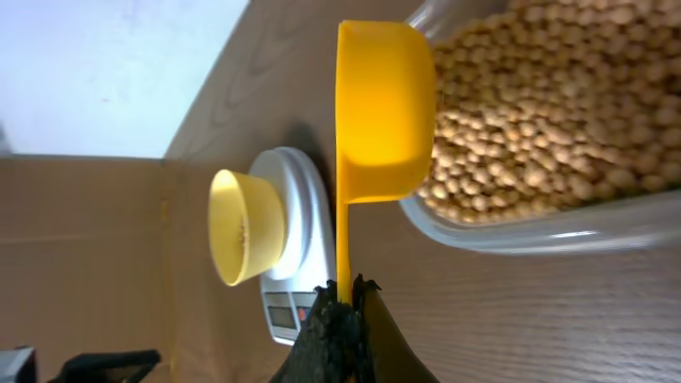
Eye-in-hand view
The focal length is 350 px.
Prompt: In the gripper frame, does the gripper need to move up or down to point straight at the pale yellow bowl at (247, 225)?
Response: It's down in the gripper's frame.

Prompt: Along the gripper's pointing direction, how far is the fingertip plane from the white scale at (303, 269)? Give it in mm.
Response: I'd say 211 mm.

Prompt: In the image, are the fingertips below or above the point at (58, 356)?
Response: In the image, the fingertips are above the point at (58, 356).

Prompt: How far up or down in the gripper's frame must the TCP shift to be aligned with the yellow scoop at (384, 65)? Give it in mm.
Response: Move 62 mm up.

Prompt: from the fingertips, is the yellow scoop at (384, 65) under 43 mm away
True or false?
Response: false

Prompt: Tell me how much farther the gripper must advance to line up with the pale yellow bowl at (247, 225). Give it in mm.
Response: About 194 mm, forward only.

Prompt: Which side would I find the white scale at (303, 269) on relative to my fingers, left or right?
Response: Left.

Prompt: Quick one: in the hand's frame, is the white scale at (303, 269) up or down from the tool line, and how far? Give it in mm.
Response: The gripper should go 146 mm down.

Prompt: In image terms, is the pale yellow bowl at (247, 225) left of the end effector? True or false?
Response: true

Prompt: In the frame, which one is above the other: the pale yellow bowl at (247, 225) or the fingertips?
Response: The pale yellow bowl at (247, 225) appears above the fingertips in the frame.

